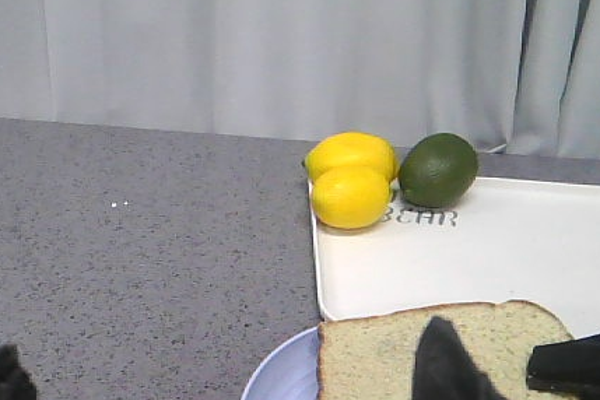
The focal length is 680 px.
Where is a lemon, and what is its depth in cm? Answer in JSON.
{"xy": [351, 197], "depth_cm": 59.5}
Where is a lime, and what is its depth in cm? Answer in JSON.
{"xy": [438, 172], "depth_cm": 63.3}
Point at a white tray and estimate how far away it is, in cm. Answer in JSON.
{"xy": [562, 246], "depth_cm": 62.2}
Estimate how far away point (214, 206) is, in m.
0.653
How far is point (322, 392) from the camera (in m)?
0.387
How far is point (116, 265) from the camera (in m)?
0.562
